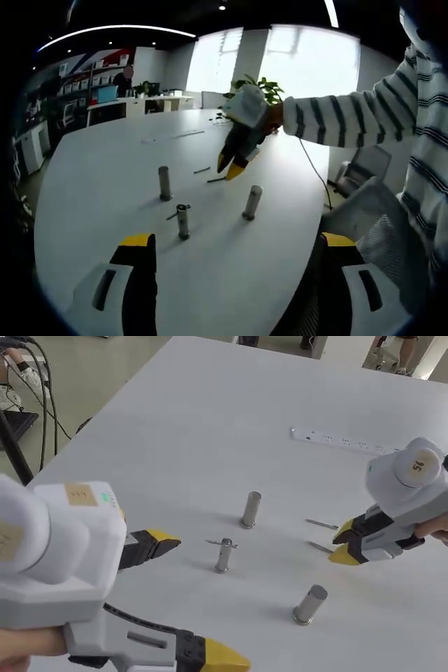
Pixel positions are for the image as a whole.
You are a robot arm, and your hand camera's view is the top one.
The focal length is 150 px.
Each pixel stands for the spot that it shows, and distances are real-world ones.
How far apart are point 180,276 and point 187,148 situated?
0.404 m

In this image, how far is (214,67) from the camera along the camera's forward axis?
2986mm

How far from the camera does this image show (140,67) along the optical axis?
3301 millimetres

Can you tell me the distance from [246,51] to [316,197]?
3165 millimetres

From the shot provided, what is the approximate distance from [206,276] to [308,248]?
0.178 m

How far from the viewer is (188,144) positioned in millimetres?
508

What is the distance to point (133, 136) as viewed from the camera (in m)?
0.508

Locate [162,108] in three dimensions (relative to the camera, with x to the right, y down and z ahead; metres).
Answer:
(-1.848, -1.619, 3.262)

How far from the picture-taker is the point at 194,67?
334.6 cm

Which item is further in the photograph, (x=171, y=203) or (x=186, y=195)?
(x=186, y=195)

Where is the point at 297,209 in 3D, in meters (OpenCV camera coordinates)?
(0.142, 0.086, 0.309)

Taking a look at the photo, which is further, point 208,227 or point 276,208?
point 276,208

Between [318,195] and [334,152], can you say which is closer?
[318,195]

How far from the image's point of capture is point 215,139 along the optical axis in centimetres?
60.8

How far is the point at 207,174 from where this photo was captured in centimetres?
36.7

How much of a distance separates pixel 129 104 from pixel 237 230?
2.925 meters

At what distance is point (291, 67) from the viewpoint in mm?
1983
